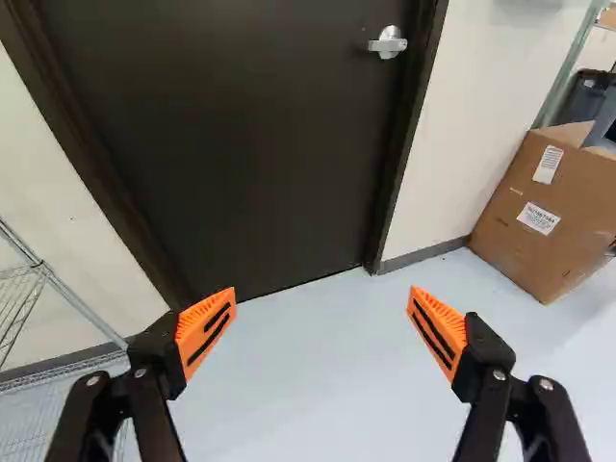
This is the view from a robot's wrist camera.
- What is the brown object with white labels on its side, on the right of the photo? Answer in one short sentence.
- It is a cardboard box.
- am i right that the spot at (144, 77) is further from camera than the spot at (429, 321)
Return JSON.
- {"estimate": true}
- By what amount is the floor at (327, 357) deeper than the spot at (80, 67), in centimeters? Return JSON.
- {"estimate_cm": 44}
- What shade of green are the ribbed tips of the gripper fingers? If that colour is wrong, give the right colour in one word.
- Orange
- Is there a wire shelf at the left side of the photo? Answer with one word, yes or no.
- Yes
- Given the spot at (551, 185) and the spot at (231, 397), return the one farther from the camera. Return JSON.
- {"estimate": "spot at (551, 185)"}
- How far off is the floor at (327, 357) from the spot at (144, 77), in centimeters? Return JSON.
- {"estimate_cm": 104}
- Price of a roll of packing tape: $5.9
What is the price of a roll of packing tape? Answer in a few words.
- $5.9 per roll
